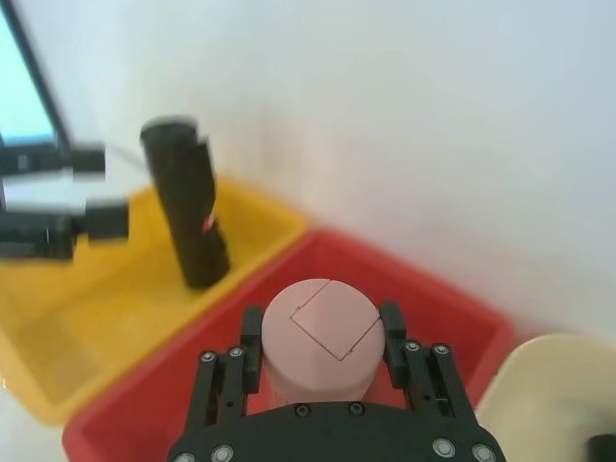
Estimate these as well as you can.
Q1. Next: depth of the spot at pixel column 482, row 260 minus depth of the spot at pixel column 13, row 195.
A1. -6.1 in

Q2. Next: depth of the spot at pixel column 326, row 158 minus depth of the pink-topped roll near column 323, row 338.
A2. 8.0 in

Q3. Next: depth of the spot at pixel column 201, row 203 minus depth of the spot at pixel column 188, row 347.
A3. 1.7 in

